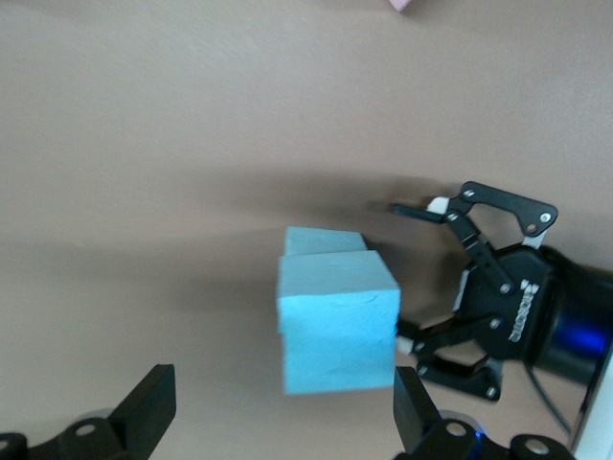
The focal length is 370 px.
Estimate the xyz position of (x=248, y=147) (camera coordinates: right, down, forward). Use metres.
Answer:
(-0.046, -0.065, 0.277)

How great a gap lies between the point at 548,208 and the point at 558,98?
0.113 m

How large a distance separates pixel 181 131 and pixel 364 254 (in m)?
0.159

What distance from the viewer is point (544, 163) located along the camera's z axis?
29.4 centimetres

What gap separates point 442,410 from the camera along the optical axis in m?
0.359

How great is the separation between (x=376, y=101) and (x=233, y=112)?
0.105 meters

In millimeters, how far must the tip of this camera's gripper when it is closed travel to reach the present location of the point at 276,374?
192

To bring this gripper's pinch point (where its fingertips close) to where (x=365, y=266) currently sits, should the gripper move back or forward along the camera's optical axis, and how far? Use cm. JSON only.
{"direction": "forward", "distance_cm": 5.7}

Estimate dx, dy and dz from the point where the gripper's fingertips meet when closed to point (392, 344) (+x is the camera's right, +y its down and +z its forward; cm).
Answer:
(5.6, -0.2, 3.9)

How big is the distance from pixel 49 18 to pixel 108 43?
3.8cm

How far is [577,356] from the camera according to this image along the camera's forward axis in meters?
0.208

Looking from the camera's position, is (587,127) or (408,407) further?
(587,127)

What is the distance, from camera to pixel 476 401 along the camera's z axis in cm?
36.0

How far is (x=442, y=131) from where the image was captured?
28.1 cm

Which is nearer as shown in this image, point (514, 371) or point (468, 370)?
point (468, 370)

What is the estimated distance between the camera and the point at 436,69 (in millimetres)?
267

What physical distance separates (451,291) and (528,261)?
0.108 metres

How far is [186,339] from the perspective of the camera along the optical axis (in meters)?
0.326

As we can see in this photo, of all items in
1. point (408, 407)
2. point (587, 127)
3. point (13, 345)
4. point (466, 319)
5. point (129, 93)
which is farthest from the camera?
point (13, 345)

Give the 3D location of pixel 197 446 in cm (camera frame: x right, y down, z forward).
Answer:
(-11.1, 21.0, 36.5)

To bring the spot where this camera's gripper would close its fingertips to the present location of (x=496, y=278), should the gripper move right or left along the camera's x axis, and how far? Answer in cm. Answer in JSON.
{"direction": "right", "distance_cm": 12.4}

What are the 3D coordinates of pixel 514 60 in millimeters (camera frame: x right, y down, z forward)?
(150, -126, 268)

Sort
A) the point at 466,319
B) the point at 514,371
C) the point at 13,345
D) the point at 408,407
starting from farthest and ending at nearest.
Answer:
the point at 514,371 > the point at 13,345 > the point at 466,319 > the point at 408,407

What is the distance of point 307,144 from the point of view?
10.98 inches

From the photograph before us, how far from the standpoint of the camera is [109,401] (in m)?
0.343

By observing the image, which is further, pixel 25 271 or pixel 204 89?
pixel 25 271

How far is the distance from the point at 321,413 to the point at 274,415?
1.80 inches
